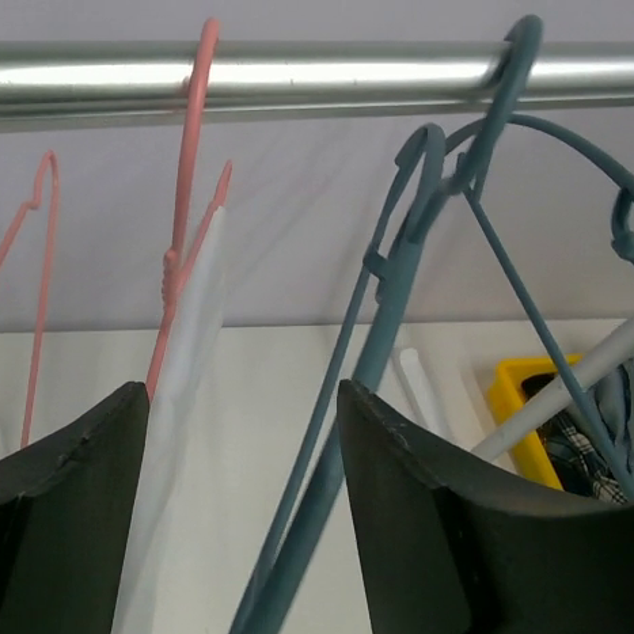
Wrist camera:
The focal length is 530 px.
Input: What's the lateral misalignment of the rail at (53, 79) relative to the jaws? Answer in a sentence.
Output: The horizontal offset in the image from the tool tip to the rail at (53, 79) is 1.7 in to the left.
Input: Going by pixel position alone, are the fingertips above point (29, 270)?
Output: No.
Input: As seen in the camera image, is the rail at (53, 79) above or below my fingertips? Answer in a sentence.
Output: The rail at (53, 79) appears above the fingertips in the camera image.
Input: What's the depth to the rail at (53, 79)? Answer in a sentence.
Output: The range from the camera to the rail at (53, 79) is 4.9 in.
